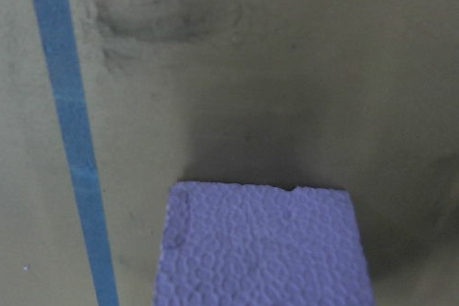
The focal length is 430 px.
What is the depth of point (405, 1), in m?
0.106
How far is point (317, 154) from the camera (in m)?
0.137
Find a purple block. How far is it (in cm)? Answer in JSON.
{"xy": [264, 275], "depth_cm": 11.5}
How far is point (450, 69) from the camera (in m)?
0.115
